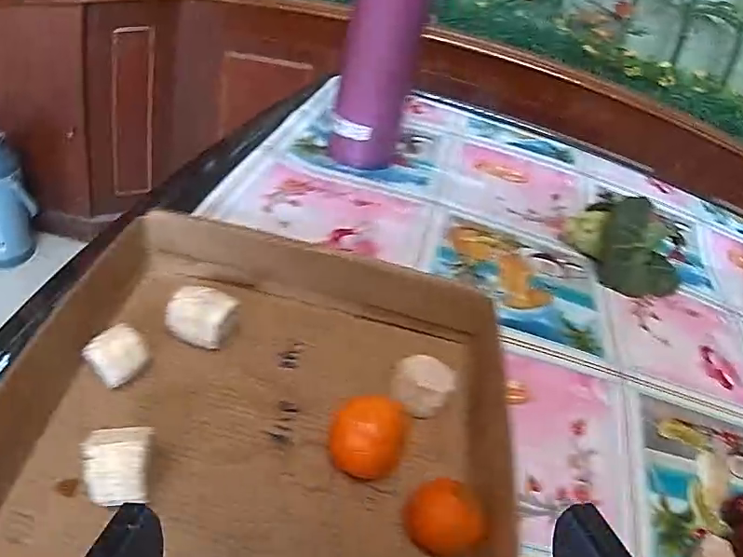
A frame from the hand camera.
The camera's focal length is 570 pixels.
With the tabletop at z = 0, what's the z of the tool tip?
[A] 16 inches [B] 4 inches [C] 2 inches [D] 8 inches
[B] 4 inches
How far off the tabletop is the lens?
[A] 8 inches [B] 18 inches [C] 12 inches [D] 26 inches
[A] 8 inches
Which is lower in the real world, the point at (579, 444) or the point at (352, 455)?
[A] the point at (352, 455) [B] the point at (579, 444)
[B] the point at (579, 444)
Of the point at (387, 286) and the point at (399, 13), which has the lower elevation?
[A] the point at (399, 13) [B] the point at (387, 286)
[B] the point at (387, 286)
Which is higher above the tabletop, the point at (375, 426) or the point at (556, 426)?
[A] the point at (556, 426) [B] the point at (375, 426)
[B] the point at (375, 426)
